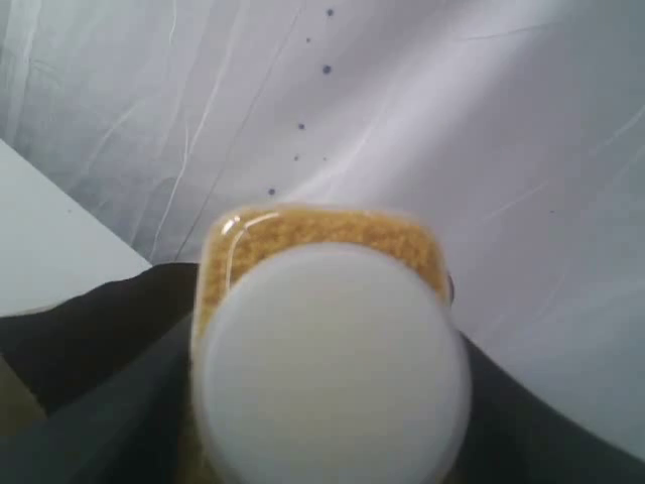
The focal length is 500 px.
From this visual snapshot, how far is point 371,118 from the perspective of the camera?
1.879ft

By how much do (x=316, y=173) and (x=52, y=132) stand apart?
0.495 meters

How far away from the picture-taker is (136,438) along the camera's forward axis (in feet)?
0.240

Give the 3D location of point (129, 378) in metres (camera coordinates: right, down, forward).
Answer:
(-0.032, 0.027, 0.084)

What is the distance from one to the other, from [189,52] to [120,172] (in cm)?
26.1

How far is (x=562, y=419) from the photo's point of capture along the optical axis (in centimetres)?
7.9

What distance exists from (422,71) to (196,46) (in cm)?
30.1

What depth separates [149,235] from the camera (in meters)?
0.840

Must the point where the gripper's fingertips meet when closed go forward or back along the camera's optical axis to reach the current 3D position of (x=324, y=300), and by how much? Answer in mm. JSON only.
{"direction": "back", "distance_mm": 38}

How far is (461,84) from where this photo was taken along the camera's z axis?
511 mm

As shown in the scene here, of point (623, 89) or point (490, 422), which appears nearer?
point (490, 422)

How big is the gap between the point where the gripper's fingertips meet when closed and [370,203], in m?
0.486

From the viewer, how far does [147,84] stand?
0.707 meters

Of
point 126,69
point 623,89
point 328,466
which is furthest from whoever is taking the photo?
point 126,69

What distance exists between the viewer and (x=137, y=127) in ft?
2.464

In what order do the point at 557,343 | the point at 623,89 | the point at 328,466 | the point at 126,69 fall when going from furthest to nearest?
the point at 126,69 > the point at 557,343 > the point at 623,89 > the point at 328,466

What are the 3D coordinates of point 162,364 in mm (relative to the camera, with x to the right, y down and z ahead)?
(-28, 26, 89)

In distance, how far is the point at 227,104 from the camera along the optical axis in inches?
25.95

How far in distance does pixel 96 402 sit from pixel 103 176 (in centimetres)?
82.6

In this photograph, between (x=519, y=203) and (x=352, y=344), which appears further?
(x=519, y=203)

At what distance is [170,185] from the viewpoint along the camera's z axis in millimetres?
772

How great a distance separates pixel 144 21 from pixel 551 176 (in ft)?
1.772

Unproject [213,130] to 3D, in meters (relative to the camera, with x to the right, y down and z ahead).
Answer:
(-0.150, -0.123, 0.687)

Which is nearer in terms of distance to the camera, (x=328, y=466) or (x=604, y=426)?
(x=328, y=466)

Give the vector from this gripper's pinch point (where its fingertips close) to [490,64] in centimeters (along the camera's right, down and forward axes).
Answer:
(16.7, -18.6, 37.3)

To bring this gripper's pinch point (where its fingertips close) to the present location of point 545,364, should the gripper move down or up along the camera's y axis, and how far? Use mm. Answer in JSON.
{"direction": "down", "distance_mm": 135}

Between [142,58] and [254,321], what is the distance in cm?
69.8
